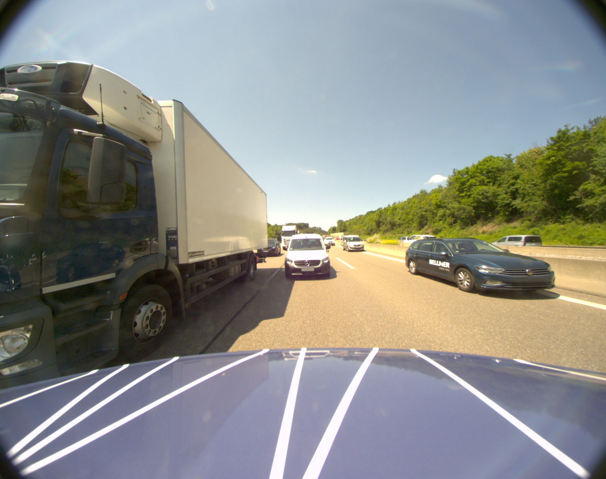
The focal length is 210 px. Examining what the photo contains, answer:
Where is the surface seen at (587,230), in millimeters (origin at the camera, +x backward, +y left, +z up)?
(-25541, -34004, 1425)

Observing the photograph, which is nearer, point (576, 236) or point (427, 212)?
point (576, 236)

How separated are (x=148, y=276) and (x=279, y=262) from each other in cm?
1270

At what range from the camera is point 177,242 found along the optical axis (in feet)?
11.6

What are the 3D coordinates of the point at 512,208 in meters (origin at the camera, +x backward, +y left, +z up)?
(-38.41, -37.65, 6.10)

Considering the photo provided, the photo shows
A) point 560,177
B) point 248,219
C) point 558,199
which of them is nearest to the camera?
point 248,219

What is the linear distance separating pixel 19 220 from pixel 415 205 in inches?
3247

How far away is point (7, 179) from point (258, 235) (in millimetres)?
6565

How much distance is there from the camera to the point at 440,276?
660 centimetres

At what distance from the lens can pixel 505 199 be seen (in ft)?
125

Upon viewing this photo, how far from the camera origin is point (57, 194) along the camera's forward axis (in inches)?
120

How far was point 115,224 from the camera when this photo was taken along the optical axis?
8.23 feet

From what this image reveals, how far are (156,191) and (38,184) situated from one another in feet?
4.81

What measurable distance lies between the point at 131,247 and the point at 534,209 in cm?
4794

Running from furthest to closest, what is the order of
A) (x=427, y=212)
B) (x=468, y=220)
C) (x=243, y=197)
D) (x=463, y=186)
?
(x=427, y=212) → (x=463, y=186) → (x=468, y=220) → (x=243, y=197)

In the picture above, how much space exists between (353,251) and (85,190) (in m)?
23.4

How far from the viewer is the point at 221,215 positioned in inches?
207

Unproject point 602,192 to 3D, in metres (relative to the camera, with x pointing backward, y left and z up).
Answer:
(-25.67, -35.95, 5.94)

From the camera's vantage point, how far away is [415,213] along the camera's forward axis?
7128 centimetres

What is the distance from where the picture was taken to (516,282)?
17.6 feet

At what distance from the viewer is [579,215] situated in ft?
94.2

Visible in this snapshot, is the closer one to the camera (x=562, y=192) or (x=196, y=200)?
(x=196, y=200)
